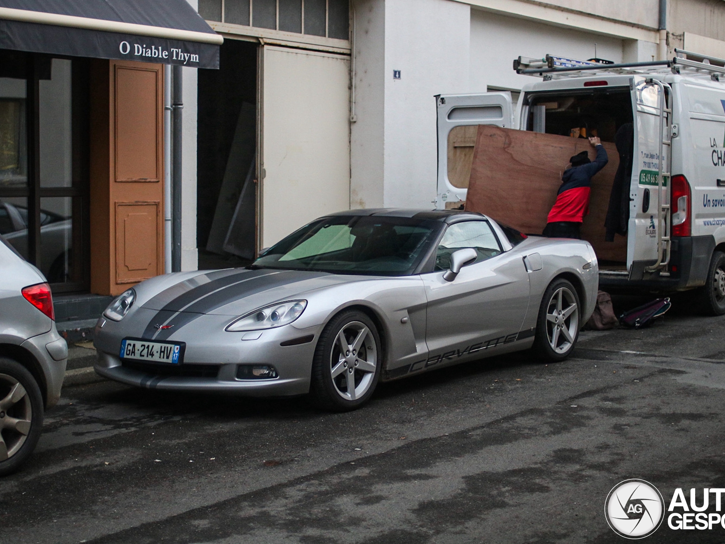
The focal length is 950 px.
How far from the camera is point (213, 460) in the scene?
5268 millimetres

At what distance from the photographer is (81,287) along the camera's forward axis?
10231 mm

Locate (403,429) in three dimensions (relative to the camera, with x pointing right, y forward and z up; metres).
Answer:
(0.26, 5.92, -0.98)

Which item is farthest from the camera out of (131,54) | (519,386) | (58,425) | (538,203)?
(538,203)

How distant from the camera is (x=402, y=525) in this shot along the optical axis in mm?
4238

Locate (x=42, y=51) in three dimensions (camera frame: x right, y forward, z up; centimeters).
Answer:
(-269, 796, 185)

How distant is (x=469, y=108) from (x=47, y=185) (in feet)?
16.2

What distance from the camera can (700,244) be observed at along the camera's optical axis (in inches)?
407

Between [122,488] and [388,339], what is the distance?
2.30m

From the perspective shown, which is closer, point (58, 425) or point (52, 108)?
point (58, 425)

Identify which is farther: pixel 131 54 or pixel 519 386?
pixel 131 54

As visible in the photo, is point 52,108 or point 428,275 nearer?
point 428,275

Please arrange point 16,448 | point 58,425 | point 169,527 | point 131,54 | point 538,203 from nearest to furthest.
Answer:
point 169,527 → point 16,448 → point 58,425 → point 131,54 → point 538,203

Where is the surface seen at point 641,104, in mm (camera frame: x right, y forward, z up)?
(2811, 9635, 1690)

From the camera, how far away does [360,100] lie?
13.4m

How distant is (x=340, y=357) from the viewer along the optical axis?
6.24m

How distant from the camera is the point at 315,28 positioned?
42.4 ft

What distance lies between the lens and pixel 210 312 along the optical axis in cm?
616

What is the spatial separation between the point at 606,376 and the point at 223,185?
8553mm

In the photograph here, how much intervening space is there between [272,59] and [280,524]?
897 cm

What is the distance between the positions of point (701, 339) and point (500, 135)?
301 centimetres

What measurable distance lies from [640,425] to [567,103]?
590cm

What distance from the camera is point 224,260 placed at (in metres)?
14.3
